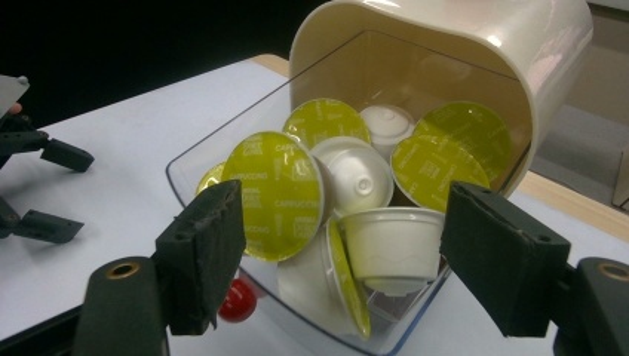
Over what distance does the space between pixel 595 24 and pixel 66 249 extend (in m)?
1.616

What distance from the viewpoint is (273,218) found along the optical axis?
125 millimetres

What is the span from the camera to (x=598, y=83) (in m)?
1.225

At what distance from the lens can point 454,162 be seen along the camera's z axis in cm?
16.7

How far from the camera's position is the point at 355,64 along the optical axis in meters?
0.218

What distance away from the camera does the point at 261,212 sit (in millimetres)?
127

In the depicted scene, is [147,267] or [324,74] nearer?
[147,267]

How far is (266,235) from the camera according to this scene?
0.416 ft

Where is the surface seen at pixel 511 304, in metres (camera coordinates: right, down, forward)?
(0.043, 0.028, 0.070)

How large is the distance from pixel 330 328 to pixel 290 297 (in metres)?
0.020

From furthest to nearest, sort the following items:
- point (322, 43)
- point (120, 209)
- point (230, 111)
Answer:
point (230, 111), point (120, 209), point (322, 43)

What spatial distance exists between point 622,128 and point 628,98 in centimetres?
95.5

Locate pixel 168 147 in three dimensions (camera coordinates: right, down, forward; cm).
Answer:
(-17.1, -3.6, 37.9)

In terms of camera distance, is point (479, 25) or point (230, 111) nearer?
point (479, 25)

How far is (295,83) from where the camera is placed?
0.185m

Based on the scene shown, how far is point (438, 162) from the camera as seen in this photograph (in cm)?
16.5

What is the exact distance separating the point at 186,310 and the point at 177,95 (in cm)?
45.5

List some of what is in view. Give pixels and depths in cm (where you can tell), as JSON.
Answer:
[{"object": "clear drawer", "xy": [223, 140]}, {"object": "red knob", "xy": [238, 301], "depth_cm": 12.7}]
